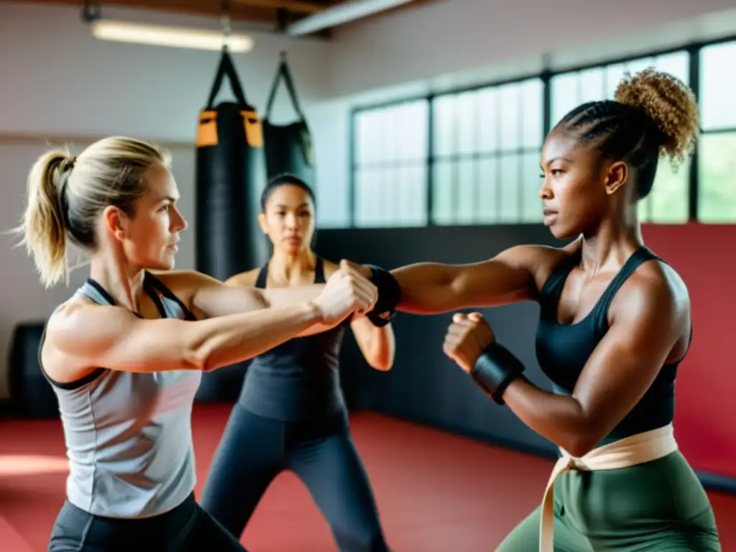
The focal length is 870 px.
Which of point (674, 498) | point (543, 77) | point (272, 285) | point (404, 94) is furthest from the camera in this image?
point (404, 94)

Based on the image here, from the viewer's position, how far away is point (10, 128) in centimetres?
658

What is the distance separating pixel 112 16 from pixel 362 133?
7.86 feet

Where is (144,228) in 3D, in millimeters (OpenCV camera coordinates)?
(-442, -94, 1724)

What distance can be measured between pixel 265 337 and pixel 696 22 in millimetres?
3823

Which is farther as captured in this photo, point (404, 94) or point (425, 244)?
point (404, 94)

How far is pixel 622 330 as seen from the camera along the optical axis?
1550mm

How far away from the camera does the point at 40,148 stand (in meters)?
6.70

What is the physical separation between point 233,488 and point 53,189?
3.76ft

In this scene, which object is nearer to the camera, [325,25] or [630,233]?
[630,233]

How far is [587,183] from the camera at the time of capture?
1683 mm

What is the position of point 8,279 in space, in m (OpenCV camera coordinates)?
(-2.75, 0.02, 6.70)

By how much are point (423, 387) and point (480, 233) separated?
1225 millimetres

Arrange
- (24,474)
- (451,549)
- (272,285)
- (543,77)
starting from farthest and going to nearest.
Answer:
(543,77) → (24,474) → (451,549) → (272,285)

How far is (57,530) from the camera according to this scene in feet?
5.55

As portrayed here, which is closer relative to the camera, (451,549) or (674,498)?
(674,498)

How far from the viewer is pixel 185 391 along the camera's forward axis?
69.3 inches

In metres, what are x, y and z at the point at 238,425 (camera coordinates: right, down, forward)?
(-0.40, 0.46, 2.69)

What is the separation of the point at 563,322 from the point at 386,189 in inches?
237

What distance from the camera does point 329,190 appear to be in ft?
26.3

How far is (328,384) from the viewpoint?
2779mm

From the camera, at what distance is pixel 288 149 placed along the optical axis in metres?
6.52

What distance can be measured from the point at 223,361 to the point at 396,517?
8.46ft
